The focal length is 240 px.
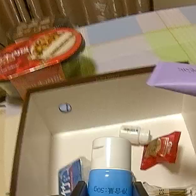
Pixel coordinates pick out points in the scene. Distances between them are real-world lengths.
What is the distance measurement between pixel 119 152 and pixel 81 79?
0.211 meters

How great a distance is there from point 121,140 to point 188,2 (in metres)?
1.144

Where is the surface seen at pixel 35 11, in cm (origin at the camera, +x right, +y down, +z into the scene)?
(-41.2, -57.9, 145.4)

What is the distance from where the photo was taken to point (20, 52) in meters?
0.473

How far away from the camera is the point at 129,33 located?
62.3 centimetres

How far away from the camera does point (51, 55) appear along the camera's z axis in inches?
17.44

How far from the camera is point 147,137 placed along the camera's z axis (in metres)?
0.361

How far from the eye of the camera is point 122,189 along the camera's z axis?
13.0 centimetres

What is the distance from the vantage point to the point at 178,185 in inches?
12.35

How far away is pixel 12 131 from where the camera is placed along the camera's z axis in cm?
44.7

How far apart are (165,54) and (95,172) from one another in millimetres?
453

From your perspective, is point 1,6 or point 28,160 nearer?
point 28,160

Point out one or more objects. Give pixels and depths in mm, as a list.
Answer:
- white cap (111, 154): 144 mm
- red snack packet (161, 150): 324 mm
- red-lidded noodle bowl (36, 51): 461 mm
- small white bottle (135, 133): 366 mm

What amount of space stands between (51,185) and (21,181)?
0.337ft

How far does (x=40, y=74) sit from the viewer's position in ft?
1.445

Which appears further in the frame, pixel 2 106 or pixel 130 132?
pixel 2 106

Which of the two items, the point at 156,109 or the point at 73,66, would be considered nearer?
the point at 156,109

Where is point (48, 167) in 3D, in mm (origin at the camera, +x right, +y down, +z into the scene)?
(-82, 112, 370)
